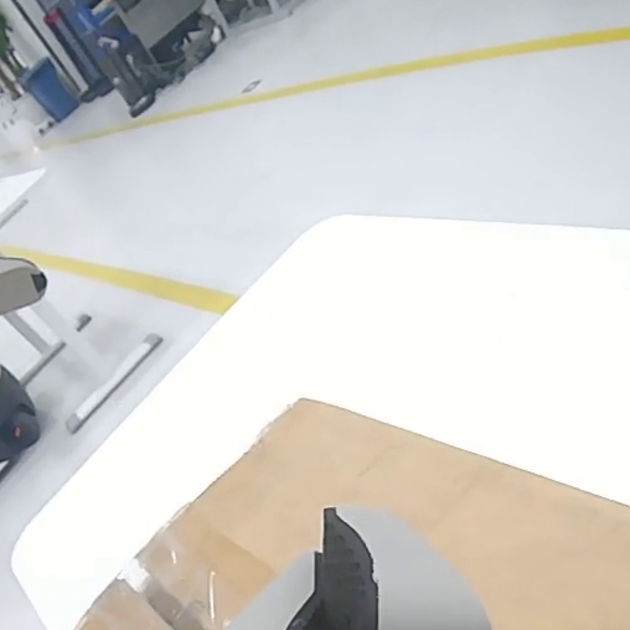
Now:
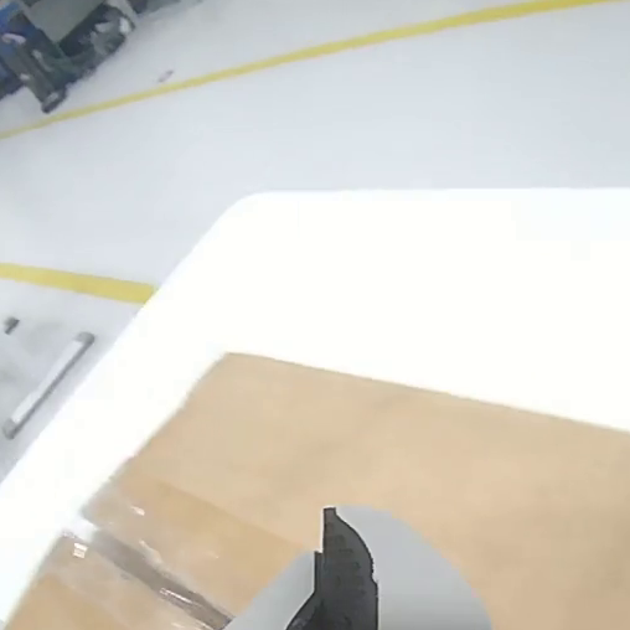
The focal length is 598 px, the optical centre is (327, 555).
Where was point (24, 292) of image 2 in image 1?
[99, 290]
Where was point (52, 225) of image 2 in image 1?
[131, 226]
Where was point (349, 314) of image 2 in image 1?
[423, 348]
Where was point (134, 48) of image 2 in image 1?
[224, 57]
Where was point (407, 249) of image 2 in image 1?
[489, 285]
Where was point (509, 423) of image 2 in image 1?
[614, 522]
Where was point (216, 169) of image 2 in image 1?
[294, 181]
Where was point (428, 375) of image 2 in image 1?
[503, 421]
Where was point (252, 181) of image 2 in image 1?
[328, 195]
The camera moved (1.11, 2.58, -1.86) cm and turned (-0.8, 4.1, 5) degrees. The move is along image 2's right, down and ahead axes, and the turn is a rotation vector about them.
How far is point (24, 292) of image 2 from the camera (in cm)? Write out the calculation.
Same point in image 1: (99, 290)
Lens distortion: small
With the camera's turn undone = (99, 290) rotated by (0.8, -4.1, -5) degrees = (23, 295)
Disparity in y = 295 - 292 = 3 px, too small to triangulate
Estimated depth ≈ 269.0 cm
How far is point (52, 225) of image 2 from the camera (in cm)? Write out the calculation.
Same point in image 1: (131, 226)
Lens distortion: too large to triangulate
Estimated depth ≈ 295.5 cm
